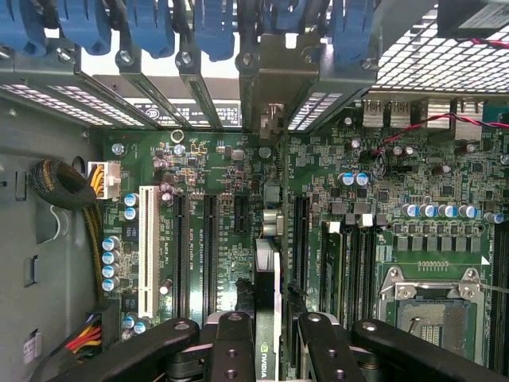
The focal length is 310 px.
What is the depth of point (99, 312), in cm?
19.6
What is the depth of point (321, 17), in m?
0.097
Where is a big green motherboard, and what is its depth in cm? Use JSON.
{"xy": [382, 235], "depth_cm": 21.8}
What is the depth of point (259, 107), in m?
0.153
